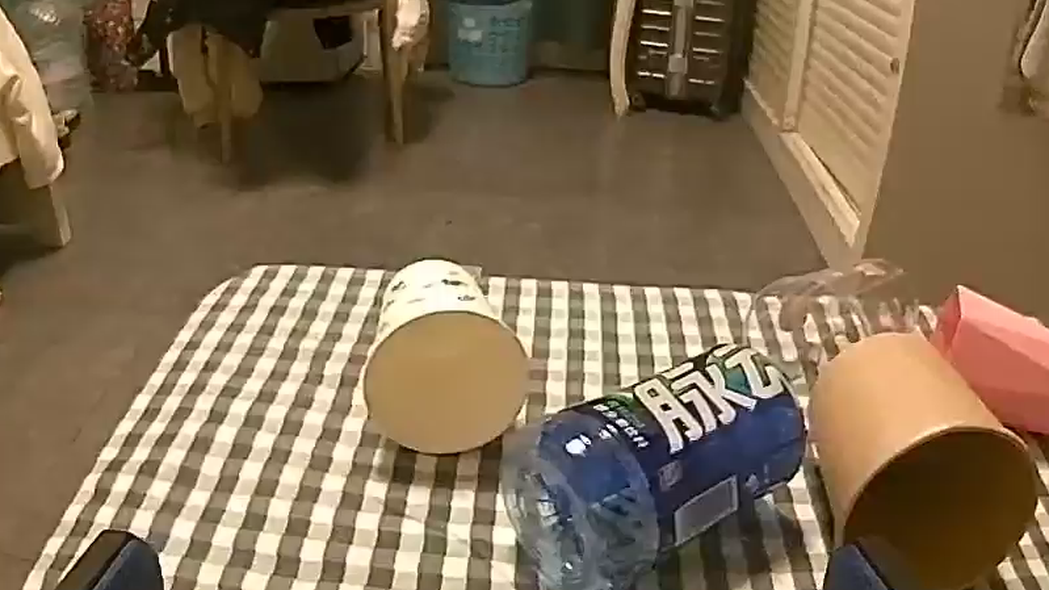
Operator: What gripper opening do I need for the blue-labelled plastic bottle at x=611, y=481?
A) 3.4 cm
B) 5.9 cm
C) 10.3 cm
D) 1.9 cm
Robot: B)
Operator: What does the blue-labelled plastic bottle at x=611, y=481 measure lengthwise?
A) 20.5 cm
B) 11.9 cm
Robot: B)
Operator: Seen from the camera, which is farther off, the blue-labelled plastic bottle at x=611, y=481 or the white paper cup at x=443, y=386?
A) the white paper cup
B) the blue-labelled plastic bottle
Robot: A)
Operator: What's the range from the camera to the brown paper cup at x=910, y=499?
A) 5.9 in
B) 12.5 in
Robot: B)
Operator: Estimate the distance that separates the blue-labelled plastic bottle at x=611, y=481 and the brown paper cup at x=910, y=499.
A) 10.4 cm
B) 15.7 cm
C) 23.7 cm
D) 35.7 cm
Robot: B)
